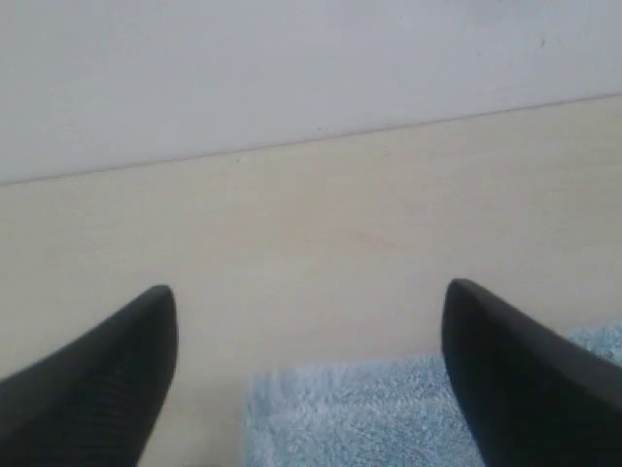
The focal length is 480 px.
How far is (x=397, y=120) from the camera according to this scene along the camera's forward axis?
34.4 cm

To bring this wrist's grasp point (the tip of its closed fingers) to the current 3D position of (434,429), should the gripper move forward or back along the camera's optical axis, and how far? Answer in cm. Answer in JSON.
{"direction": "forward", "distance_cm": 8.9}

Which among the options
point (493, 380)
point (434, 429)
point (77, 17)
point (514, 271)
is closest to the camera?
point (493, 380)

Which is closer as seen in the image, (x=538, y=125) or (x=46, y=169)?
(x=538, y=125)

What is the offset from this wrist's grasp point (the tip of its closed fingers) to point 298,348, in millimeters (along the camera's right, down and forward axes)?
(-7, 39, 129)

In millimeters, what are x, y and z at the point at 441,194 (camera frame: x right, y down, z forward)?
(82, -11, 297)

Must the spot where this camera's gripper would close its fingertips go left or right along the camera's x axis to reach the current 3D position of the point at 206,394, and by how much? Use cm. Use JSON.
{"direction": "left", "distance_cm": 5.3}

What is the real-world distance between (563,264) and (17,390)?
0.818ft

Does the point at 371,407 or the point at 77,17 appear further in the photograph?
the point at 77,17

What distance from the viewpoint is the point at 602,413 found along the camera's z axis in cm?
6.2

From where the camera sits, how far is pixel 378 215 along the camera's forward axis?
0.970ft

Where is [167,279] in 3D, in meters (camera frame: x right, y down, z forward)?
(-0.087, 0.042, 0.296)

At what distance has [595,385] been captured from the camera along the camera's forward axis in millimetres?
71

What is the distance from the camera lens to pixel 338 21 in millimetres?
291

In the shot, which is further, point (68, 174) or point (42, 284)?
point (68, 174)

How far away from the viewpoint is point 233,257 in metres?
0.297

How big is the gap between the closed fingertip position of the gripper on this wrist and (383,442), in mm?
118

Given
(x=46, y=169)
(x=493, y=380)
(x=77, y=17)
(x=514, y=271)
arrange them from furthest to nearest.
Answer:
(x=46, y=169), (x=77, y=17), (x=514, y=271), (x=493, y=380)

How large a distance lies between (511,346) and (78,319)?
27.0cm

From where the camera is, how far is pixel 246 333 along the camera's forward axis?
260mm

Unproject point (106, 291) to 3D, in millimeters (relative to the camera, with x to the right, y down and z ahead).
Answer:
(-126, 49, 300)

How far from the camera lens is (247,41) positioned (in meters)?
0.300

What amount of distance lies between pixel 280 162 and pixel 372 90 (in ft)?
0.270

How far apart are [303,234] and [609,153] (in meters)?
0.191

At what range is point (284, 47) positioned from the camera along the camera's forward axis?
0.303 metres

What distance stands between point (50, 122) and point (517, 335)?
352mm

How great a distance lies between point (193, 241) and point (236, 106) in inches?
3.91
